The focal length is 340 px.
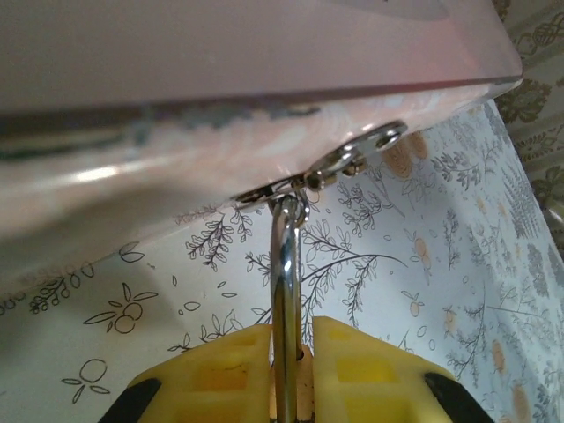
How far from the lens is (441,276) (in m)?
0.22

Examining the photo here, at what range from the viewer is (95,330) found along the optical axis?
89mm

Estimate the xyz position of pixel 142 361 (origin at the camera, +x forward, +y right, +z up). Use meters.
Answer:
(0.094, -0.039, -0.041)

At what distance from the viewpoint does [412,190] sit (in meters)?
0.23

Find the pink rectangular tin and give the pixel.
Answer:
(220, 53)

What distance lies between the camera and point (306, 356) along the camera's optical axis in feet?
0.26

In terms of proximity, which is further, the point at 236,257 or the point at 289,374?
the point at 236,257

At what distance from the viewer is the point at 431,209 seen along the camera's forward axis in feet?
0.79

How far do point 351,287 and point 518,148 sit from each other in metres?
0.49

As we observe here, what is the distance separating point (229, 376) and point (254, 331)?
13mm

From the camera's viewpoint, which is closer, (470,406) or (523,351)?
(470,406)

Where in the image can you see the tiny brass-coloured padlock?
[284, 264]

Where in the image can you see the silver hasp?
(352, 159)

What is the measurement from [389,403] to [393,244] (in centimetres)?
14.3

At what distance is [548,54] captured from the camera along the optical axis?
470 mm

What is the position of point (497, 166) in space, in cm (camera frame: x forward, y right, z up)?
(38.6, 24.1, 5.1)

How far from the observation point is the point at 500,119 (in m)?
0.47

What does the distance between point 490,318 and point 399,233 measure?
11.7cm

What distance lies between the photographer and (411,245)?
20.7 centimetres

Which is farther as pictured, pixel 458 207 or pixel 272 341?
pixel 458 207
